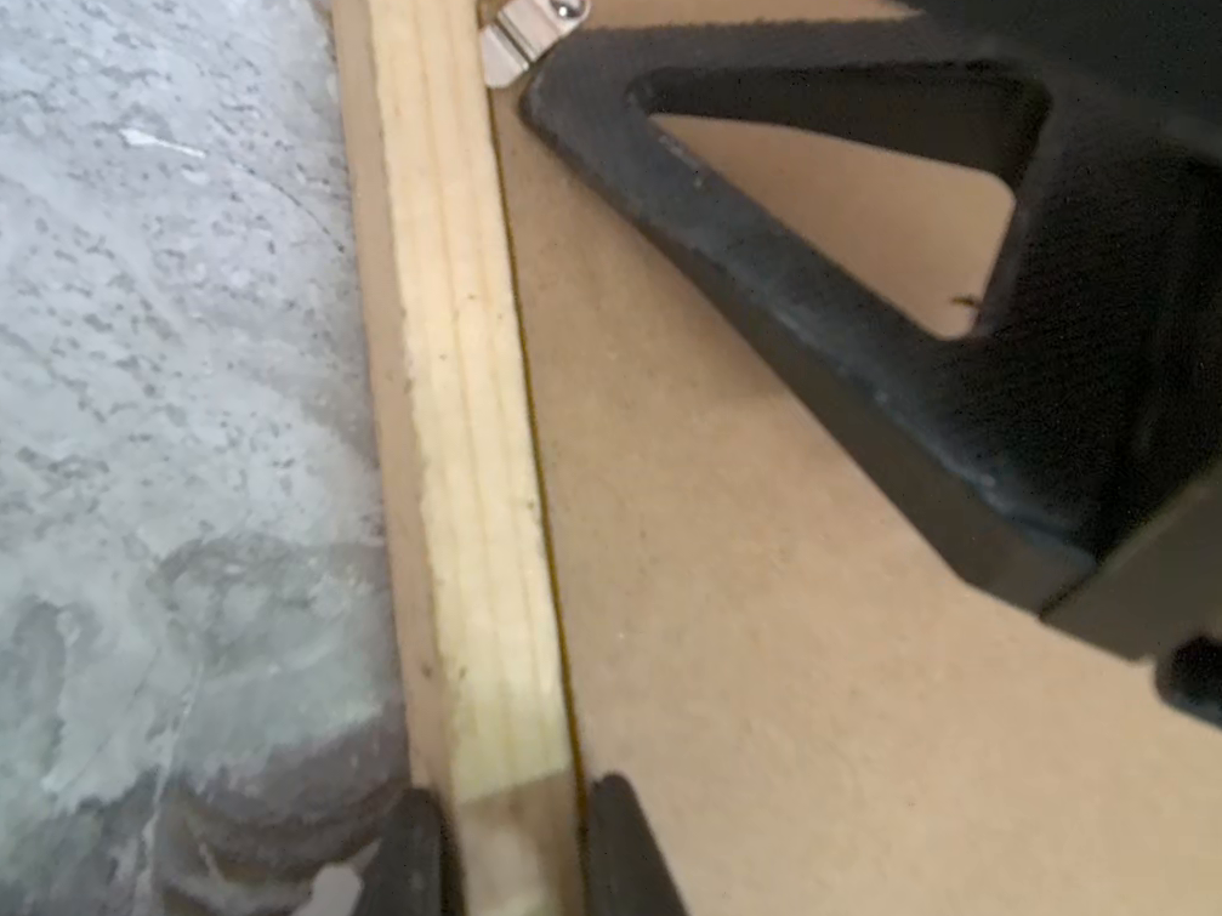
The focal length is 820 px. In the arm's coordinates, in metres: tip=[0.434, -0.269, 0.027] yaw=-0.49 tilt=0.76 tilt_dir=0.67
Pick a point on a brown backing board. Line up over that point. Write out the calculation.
Brown backing board: pixel (994, 869)
Going straight down, the gripper lands at: (508, 836)
Error right in the picture ≈ 0.081 m
Error up in the picture ≈ -0.014 m
Picture right, in the arm's axes = (cos(yaw), sin(yaw)) = (cos(-0.49), sin(-0.49)) = (0.882, -0.471)
Picture up, in the arm's axes = (-sin(yaw), cos(yaw)) = (0.471, 0.882)
Move = error right × picture right + error up × picture up = 0.081 × (0.882, -0.471) + (-0.014) × (0.471, 0.882) = (0.065, -0.050) m
New position = tip + move = (0.434, -0.269) + (0.065, -0.050) = (0.499, -0.319) m
Length of the move = √(0.065² + (-0.050)²) = 0.082 m
Lined up before moving (within 0.02 m)? 0.082 ≥ 0.02, so no
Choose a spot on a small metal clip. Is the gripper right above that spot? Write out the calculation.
Small metal clip: pixel (550, 10)
Going straight down, the gripper lands at: (508, 836)
Error right in the picture ≈ 0.006 m
Error up in the picture ≈ 0.099 m
Picture right, in the arm's axes = (cos(yaw), sin(yaw)) = (cos(-0.49), sin(-0.49)) = (0.882, -0.471)
Picture up, in the arm's axes = (-sin(yaw), cos(yaw)) = (0.471, 0.882)
Move = error right × picture right + error up × picture up = 0.006 × (0.882, -0.471) + 0.099 × (0.471, 0.882) = (0.052, 0.084) m
New position = tip + move = (0.434, -0.269) + (0.052, 0.084) = (0.486, -0.185) m
Length of the move = √(0.052² + 0.084²) = 0.099 m
Lined up (within 0.02 m)? 0.099 ≥ 0.02, so no
